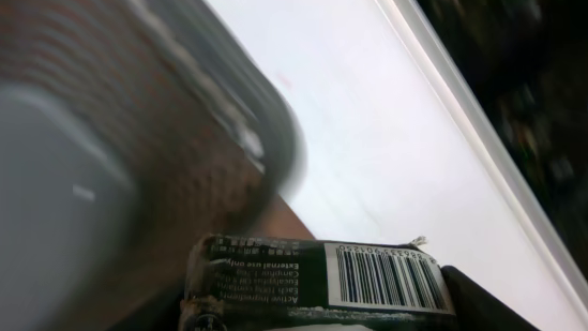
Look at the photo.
Prompt: camera distance: point 366,65 less than point 221,302?
Response: nope

Prompt: depth of point 571,304
Report lengths in cm. Round it.
Response: approximately 51 cm

Prompt: Give the 3D distance separating point 258,266 and point 333,63. Report lengths in cm. Round it.
Response: approximately 45 cm

Prompt: Which is farther away in this picture, point 258,266 or point 333,63?
Response: point 333,63

Prompt: Which one is deeper in the image, point 19,180 or point 432,160?
Response: point 432,160

